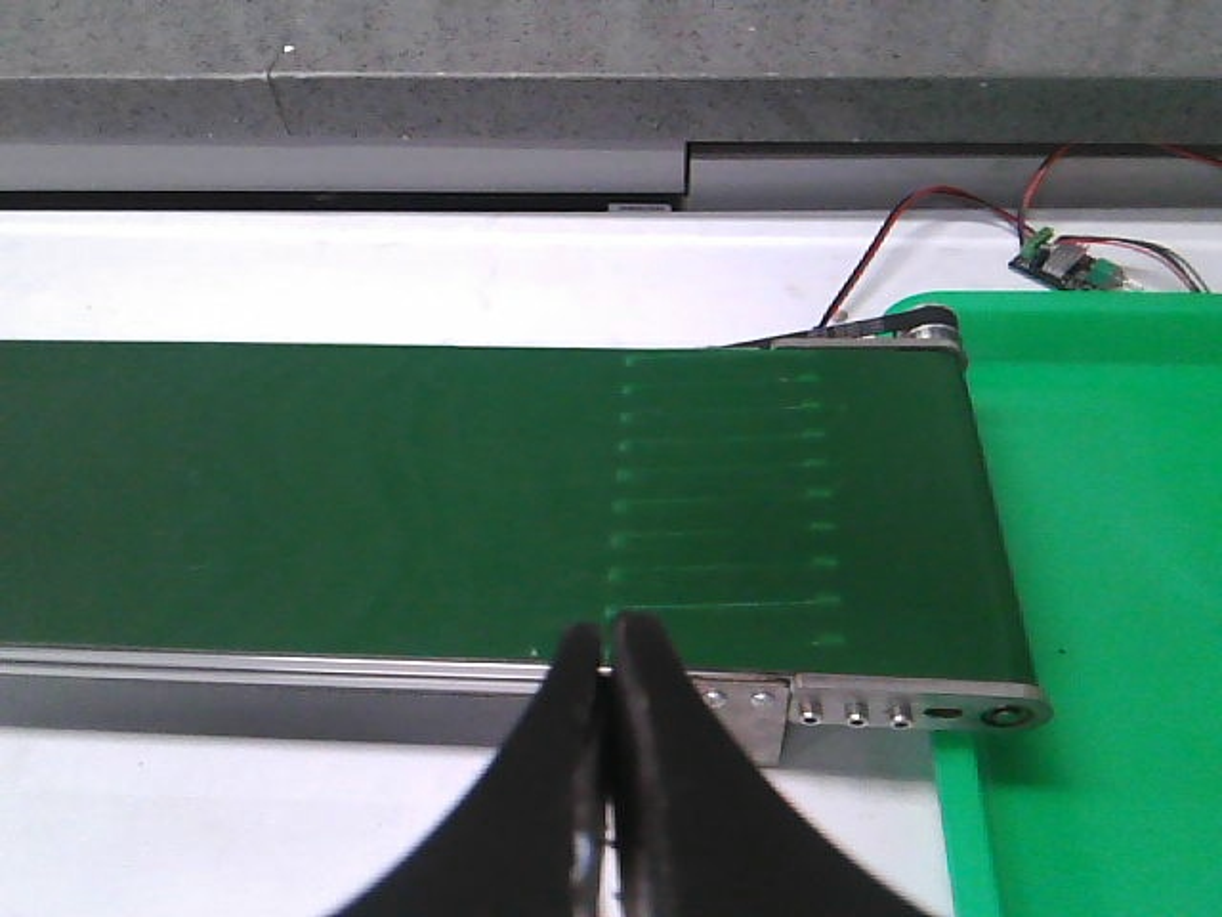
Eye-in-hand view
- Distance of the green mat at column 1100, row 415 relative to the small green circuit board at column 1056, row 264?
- 103mm.
